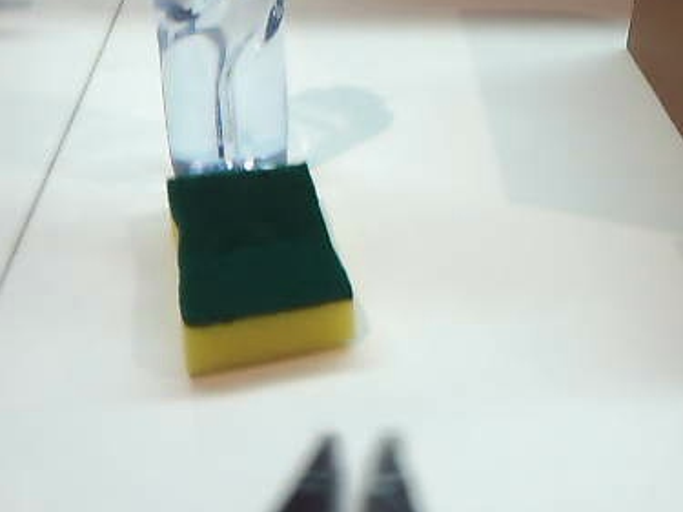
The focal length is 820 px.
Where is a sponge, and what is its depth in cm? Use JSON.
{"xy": [266, 294], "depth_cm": 34.6}
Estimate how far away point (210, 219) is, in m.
0.38
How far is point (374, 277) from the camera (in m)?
0.40
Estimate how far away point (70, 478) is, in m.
0.30
